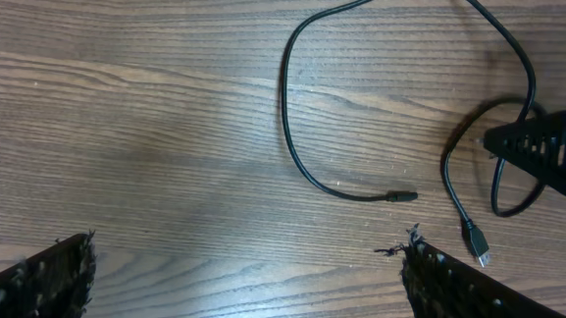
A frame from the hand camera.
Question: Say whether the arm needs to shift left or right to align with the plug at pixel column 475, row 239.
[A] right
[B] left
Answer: A

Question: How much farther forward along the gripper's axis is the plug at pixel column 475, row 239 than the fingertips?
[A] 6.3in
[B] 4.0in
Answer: A

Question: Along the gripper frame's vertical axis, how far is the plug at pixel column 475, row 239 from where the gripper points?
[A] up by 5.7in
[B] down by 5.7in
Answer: B

